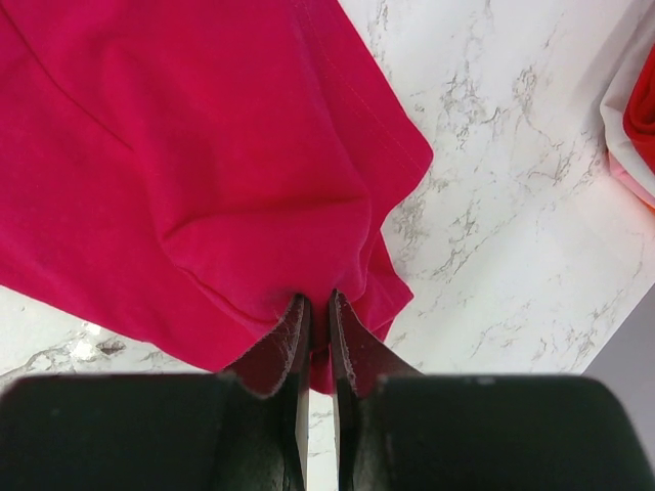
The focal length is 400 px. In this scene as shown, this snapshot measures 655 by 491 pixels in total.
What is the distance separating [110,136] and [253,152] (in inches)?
2.36

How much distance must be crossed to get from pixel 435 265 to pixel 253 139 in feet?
0.470

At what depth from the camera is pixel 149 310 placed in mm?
194

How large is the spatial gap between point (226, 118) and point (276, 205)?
0.141 ft

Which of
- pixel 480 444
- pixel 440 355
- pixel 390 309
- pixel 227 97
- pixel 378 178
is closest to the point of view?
pixel 480 444

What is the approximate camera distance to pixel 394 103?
0.670 feet

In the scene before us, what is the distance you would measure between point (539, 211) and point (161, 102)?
24.3 cm

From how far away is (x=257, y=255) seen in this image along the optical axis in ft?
0.529

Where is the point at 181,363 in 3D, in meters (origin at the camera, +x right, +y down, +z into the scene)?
(-0.079, 0.064, 0.218)

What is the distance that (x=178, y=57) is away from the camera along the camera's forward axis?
0.161m

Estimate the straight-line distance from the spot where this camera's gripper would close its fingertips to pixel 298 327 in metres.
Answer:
0.043

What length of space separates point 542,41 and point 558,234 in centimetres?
13.1

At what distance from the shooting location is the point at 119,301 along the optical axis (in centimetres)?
18.8

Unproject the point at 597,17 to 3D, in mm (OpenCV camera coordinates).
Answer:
(162, -137, 237)

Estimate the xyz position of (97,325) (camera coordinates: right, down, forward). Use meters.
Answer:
(-0.113, 0.039, 0.197)

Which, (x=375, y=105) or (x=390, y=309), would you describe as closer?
(x=375, y=105)

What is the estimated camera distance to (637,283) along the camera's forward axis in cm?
34.0

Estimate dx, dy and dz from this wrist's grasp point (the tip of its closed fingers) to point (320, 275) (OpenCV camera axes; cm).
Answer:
(0.0, -1.0, 0.2)

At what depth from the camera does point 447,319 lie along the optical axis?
10.90 inches

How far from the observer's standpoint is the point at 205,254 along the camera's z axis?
0.170m

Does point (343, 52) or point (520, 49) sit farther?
point (520, 49)

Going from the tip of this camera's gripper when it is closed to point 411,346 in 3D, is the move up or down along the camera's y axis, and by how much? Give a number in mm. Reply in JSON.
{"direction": "down", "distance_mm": 48}

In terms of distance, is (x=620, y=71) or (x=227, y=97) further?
(x=620, y=71)

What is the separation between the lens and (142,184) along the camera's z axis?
177 millimetres

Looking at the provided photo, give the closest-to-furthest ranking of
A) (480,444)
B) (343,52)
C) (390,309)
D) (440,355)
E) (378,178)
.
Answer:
(480,444) < (343,52) < (378,178) < (390,309) < (440,355)

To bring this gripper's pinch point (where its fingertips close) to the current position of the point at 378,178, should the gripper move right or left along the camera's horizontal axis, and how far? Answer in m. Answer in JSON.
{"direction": "right", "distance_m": 0.030}

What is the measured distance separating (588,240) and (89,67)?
0.333 m
